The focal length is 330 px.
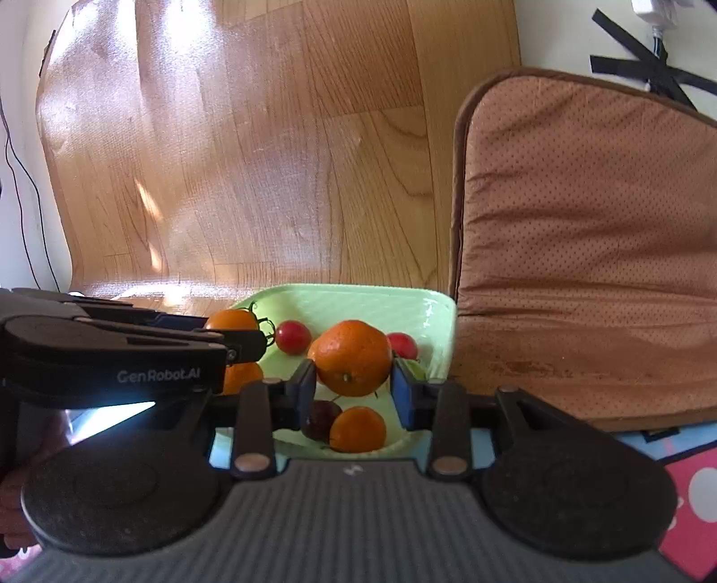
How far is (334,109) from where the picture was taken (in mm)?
263

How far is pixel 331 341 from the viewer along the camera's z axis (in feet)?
0.439

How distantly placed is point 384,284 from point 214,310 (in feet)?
0.679

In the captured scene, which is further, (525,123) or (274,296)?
(274,296)

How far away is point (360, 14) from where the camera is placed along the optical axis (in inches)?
8.20

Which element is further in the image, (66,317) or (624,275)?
(624,275)

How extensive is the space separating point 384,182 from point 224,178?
6.69 inches

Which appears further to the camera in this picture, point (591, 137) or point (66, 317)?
point (591, 137)

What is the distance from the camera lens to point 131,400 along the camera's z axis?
8.5 centimetres

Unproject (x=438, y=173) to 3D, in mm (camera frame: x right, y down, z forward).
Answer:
(78, -102, 279)

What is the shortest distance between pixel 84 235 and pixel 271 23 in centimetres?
49.1

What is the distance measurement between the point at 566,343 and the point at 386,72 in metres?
0.264

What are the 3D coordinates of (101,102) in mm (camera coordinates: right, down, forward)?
(-363, -270, 326)

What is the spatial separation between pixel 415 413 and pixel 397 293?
17.6 cm

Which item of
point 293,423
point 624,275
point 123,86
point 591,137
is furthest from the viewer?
point 123,86

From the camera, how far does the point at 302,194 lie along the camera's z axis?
32.0cm

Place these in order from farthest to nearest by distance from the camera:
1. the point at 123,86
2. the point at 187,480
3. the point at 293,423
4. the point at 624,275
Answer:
1. the point at 123,86
2. the point at 624,275
3. the point at 293,423
4. the point at 187,480

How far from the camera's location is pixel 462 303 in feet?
0.983

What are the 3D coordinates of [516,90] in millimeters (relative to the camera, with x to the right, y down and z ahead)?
(133, -159, 210)

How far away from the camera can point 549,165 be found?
0.740 feet

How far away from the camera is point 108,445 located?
0.168ft

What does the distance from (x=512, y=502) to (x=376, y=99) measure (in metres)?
0.285

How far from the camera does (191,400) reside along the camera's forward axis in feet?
0.255
